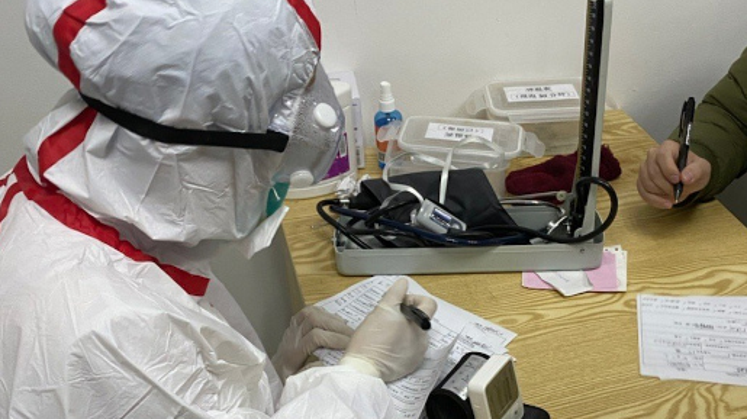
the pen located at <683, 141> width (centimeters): 1.3
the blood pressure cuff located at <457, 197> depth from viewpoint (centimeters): 136.1
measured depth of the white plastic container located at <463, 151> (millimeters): 1455
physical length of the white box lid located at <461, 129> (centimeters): 20.2
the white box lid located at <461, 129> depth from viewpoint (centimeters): 149.2
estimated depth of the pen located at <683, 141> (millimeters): 1348
